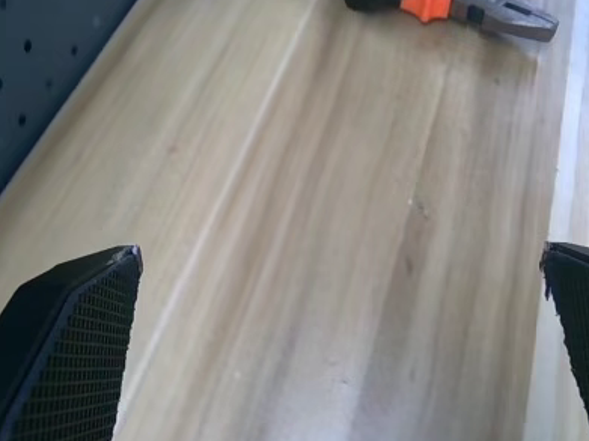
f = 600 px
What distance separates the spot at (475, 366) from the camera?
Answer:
about 215 millimetres
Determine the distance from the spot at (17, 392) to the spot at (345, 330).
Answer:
about 165 millimetres
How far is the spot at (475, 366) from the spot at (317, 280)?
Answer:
about 65 millimetres
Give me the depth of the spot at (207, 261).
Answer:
about 233 millimetres
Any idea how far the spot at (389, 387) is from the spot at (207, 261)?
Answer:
about 83 millimetres
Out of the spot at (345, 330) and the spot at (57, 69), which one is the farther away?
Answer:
the spot at (57, 69)
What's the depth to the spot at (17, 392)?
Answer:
about 62 millimetres
